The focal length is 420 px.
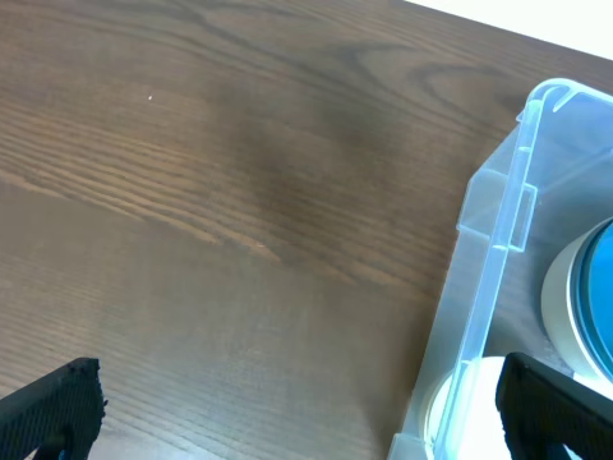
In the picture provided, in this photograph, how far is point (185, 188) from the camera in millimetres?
407

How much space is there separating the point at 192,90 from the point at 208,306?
0.754ft

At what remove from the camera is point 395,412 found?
14.67 inches

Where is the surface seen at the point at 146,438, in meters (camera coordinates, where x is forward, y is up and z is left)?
(0.342, -0.176, 0.135)

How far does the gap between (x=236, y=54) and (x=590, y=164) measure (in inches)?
14.46

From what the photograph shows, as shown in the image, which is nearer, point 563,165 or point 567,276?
point 567,276

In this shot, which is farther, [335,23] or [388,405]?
[335,23]

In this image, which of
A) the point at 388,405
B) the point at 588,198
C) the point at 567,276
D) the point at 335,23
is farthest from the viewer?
the point at 335,23

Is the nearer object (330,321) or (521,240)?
(330,321)

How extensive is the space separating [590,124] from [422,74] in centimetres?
19.4

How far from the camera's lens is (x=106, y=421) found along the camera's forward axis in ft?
1.121

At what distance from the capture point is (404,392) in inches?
14.91

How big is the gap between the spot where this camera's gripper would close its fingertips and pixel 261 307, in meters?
0.294

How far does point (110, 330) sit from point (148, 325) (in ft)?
0.110

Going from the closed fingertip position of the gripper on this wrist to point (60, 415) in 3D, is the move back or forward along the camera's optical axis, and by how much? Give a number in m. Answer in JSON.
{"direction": "back", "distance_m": 0.018}

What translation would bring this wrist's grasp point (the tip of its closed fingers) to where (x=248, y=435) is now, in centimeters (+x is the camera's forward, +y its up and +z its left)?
(25.7, -14.2, 4.6)

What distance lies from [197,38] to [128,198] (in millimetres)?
199

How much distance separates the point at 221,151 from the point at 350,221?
0.149 meters

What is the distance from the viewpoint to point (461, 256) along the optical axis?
418 millimetres

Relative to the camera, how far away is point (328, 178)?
42.8cm

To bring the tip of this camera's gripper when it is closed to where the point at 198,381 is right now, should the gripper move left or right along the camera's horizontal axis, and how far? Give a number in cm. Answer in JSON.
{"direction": "left", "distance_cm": 9.0}

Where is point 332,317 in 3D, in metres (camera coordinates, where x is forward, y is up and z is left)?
(0.389, -0.082, -0.024)

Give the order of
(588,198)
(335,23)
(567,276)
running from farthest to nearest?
(335,23), (588,198), (567,276)

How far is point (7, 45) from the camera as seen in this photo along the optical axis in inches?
16.84

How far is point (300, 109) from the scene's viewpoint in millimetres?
447

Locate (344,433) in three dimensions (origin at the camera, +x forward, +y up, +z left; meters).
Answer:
(0.362, -0.178, -0.033)

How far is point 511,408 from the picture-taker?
0.300 ft
